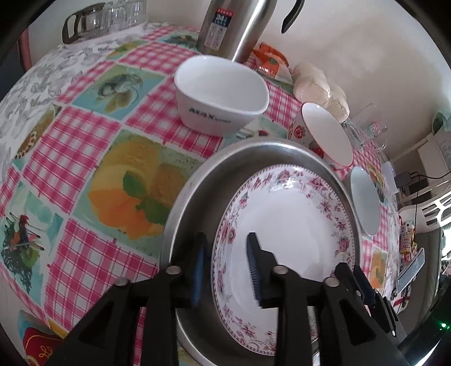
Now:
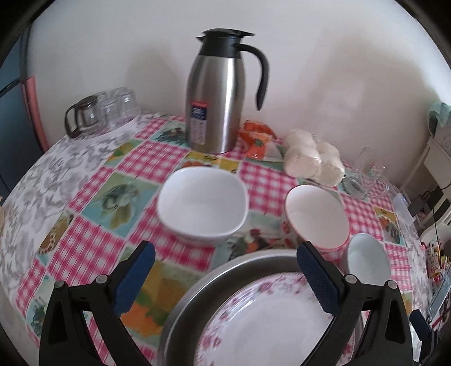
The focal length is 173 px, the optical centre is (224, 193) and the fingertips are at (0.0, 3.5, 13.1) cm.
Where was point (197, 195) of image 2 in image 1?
[216, 80]
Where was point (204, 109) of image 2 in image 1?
[228, 17]
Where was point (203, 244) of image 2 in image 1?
[211, 131]
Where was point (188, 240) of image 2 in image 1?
[199, 122]
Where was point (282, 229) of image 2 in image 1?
[293, 135]
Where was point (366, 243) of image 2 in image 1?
[364, 180]
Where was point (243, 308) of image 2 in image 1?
[260, 196]
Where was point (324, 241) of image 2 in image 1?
[334, 153]
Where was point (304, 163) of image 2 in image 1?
[314, 92]
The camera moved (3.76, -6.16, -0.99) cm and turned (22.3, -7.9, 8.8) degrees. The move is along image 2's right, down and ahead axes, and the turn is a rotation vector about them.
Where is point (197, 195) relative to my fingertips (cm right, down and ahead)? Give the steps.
Match in image 1: (216, 80)
Lens distortion: too large to triangulate
Depth ≈ 26.9 cm
Right of the camera = (x - centre x) × depth / focal length = (197 - 224) × 26.9 / 173 = -4.2 cm
Down from the camera = (y - centre y) × depth / focal length = (195 - 193) × 26.9 / 173 = 0.3 cm
From the fingertips = (right, down, depth) - fingertips = (-4.2, 0.3, 26.9) - (0.0, 3.5, 13.1) = (-4.2, -3.2, 13.8) cm
Would the fingertips close on that exact spot? no
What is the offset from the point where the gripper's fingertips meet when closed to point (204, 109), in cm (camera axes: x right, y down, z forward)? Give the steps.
Match in image 1: (228, 17)
Lens distortion: too large to triangulate
Depth ≈ 30.7 cm
Right of the camera ≈ -3.9 cm
Down from the camera ≈ -16.4 cm
From the fingertips = (right, down, depth) - fingertips = (-3.9, -16.4, 30.7) - (0.0, 3.5, 13.1) = (-3.9, -19.9, 17.6) cm
Would the fingertips close on that exact spot? no
